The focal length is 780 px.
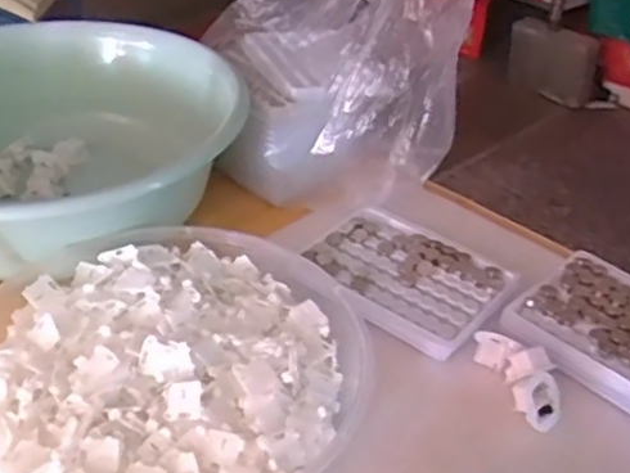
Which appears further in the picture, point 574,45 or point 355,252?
point 574,45

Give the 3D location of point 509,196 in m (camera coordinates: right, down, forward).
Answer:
(0.500, -0.104, 2.018)

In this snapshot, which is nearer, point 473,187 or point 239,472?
point 239,472

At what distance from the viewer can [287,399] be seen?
0.431 metres

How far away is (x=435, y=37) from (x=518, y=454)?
275mm

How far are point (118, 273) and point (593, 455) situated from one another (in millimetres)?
303

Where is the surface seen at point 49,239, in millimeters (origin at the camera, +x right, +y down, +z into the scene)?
(-171, 2, 500)

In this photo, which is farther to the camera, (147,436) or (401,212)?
(401,212)

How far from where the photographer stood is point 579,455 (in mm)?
439

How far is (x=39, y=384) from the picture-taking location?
0.416 metres

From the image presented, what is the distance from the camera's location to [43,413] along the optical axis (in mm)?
415

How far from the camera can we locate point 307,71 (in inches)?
24.77

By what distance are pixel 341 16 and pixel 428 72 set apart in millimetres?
172

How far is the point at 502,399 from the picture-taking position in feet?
1.509

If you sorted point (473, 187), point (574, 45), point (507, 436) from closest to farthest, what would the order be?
point (507, 436) < point (473, 187) < point (574, 45)

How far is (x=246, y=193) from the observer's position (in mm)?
657

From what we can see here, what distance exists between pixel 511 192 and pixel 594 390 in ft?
5.323

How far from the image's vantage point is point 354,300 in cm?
50.7

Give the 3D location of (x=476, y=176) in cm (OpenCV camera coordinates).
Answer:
(41.9, -15.6, 203.8)

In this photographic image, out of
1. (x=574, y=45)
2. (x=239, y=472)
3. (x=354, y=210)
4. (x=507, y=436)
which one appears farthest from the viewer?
(x=574, y=45)

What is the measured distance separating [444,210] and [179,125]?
0.233 meters

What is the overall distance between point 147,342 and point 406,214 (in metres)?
0.249

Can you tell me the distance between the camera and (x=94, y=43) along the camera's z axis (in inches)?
27.07
